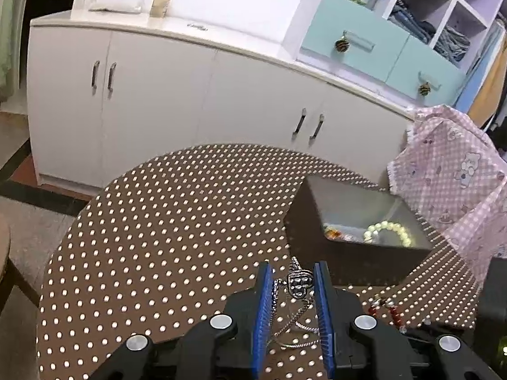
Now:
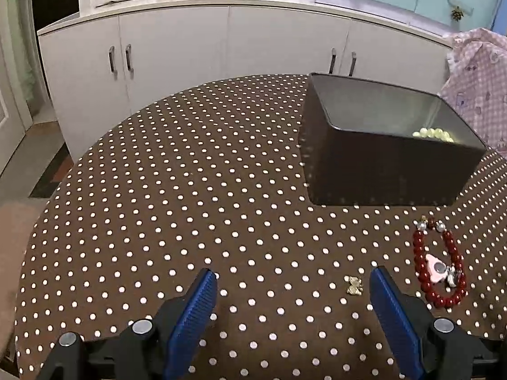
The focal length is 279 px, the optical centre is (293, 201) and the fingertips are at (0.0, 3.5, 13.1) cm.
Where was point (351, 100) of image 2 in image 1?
[335, 199]
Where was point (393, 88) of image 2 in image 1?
[363, 189]
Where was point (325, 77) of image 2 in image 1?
[318, 179]
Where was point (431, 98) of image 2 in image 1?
[394, 198]
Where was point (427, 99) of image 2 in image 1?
[391, 199]
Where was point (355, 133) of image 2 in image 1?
[340, 242]
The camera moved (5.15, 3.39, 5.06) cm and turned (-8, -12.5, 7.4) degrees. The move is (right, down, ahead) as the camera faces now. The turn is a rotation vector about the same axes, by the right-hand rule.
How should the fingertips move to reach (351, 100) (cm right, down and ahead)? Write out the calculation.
In image 1: (335, 199)
Lens distortion: too large to triangulate
Estimated depth ≈ 24.1 cm
Right of the camera ≈ 5.3 cm
Down from the camera ≈ -9.3 cm
Offset = (right, down, depth) − fingertips = (5.3, -9.3, 24.1) − (0.0, 3.5, 13.1) = (5.3, -12.8, 11.0) cm
Between the fingers? no
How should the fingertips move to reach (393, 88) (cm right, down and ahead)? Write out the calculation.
In image 1: (363, 189)
Lens distortion: too large to triangulate
Estimated depth ≈ 23.3 cm
Right of the camera ≈ 9.4 cm
Down from the camera ≈ -10.6 cm
Offset = (right, down, depth) − fingertips = (9.4, -10.6, 23.3) − (0.0, 3.5, 13.1) = (9.4, -14.1, 10.2) cm
Between the fingers? no
